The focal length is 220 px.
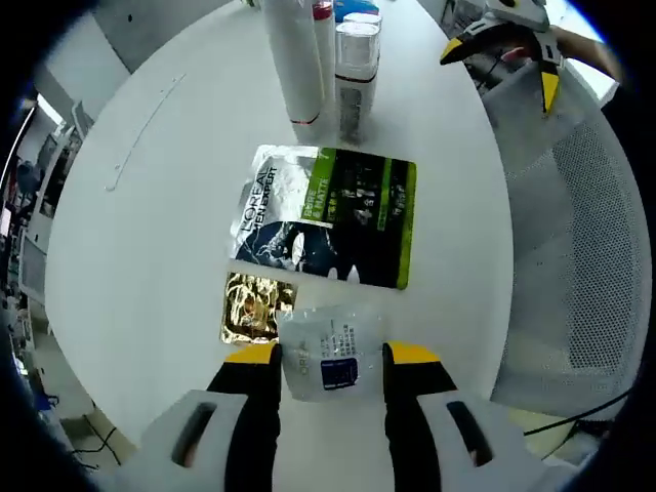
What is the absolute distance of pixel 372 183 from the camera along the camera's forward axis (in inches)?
7.39

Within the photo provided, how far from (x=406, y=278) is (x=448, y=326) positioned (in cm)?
6.0

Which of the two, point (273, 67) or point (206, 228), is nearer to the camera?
point (206, 228)

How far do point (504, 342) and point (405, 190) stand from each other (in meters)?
0.19

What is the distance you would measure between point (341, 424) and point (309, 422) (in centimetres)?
2.9

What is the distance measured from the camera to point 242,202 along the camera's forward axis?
7.50 inches

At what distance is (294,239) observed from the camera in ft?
0.59

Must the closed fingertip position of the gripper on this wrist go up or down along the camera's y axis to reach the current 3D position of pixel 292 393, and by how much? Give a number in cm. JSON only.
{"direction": "down", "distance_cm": 4.7}

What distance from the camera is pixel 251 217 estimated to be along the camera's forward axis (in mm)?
186

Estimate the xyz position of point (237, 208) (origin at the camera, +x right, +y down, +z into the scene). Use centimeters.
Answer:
(-9.0, -3.5, 18.9)

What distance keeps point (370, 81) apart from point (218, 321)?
23.2cm

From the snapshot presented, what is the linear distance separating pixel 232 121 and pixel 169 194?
0.388 feet

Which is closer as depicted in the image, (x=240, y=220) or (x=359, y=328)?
(x=359, y=328)

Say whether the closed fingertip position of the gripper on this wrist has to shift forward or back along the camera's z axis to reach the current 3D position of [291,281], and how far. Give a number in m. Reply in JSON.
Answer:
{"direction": "forward", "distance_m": 0.050}

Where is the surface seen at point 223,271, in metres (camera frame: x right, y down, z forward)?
(-0.097, 0.023, 0.177)

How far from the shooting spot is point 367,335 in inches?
4.72

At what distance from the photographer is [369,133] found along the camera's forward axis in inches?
8.07

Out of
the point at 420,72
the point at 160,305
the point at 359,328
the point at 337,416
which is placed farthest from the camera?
the point at 420,72

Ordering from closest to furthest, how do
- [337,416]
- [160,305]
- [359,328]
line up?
[359,328] < [337,416] < [160,305]

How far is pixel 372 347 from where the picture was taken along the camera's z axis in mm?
118

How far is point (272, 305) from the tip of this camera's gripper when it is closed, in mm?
65

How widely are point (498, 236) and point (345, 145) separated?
185mm

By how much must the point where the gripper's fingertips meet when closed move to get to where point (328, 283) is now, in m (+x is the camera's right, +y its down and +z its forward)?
(0.000, -0.020, 0.049)

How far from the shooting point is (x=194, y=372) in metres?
0.16

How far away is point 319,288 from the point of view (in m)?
0.17

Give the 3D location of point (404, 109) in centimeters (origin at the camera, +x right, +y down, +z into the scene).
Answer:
(8.7, -16.5, 21.4)
